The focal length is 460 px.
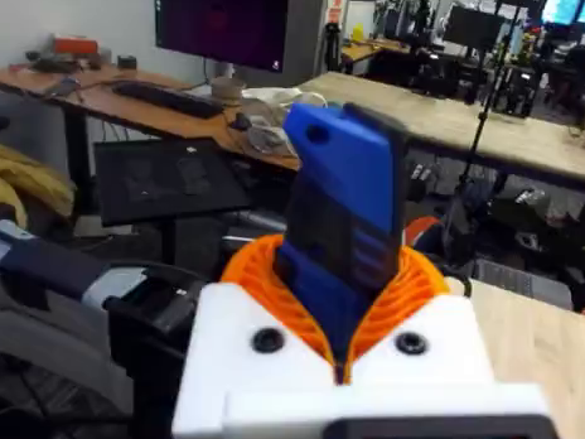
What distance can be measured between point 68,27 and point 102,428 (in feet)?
5.68

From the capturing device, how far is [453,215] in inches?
44.08

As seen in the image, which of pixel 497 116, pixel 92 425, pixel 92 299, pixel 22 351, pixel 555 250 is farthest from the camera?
pixel 497 116

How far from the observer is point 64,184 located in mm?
1675

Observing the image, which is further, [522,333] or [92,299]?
[522,333]

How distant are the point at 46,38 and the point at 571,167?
90.35 inches

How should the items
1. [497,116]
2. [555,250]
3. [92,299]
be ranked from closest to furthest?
1. [92,299]
2. [555,250]
3. [497,116]

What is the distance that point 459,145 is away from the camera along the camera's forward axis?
1.92 meters

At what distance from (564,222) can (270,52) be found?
5.428 feet

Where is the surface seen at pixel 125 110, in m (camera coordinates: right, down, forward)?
(-0.607, -0.400, 1.733)

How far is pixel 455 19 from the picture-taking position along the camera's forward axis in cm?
388.1

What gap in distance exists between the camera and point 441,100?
261.8 cm

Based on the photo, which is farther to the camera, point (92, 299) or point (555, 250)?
point (555, 250)

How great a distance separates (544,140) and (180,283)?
2118 mm

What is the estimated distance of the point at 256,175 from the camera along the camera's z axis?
5.084 ft

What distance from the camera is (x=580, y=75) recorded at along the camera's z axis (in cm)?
401.1

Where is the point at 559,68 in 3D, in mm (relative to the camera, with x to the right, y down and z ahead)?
(2452, -1389, 4044)

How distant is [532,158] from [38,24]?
2.15 m

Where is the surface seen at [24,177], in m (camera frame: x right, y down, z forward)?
(-0.886, -0.141, 1.604)

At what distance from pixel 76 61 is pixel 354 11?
119.48 inches

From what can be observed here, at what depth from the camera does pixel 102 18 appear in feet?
7.66

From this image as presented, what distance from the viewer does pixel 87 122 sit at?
2.36 meters

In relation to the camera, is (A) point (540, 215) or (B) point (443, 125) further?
(A) point (540, 215)
